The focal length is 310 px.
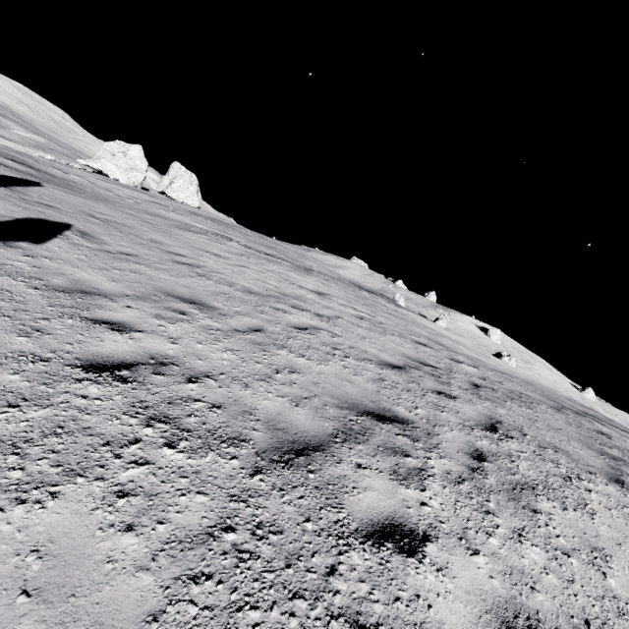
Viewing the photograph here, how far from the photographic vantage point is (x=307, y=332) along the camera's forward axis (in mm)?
7000

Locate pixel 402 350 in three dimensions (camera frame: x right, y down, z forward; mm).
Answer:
(2445, 997, 8742)

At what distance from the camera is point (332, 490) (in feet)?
9.53

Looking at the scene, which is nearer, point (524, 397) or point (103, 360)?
point (103, 360)

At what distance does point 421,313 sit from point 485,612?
217 ft

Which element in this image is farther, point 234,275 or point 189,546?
point 234,275

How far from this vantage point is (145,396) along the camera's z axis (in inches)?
126

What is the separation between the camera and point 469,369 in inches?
386

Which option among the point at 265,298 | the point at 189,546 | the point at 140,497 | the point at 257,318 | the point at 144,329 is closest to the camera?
the point at 189,546

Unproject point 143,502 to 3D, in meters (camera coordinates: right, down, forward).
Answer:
(-1.19, 1.31, 2.19)

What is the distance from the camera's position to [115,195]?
55.9 feet

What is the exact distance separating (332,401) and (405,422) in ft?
3.77

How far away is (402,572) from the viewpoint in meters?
2.39

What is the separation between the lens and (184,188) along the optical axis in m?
52.5

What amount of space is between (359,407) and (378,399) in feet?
2.02

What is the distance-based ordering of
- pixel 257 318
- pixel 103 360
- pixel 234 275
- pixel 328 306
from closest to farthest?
pixel 103 360 → pixel 257 318 → pixel 234 275 → pixel 328 306

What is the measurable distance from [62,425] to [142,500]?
976mm

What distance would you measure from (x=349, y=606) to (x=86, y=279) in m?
5.78

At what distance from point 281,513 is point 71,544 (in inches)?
53.4

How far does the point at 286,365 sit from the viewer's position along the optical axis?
507 cm

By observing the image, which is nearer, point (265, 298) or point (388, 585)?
point (388, 585)

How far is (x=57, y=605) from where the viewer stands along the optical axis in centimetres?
156

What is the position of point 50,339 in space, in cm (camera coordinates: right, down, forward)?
(-292, 28, 348)
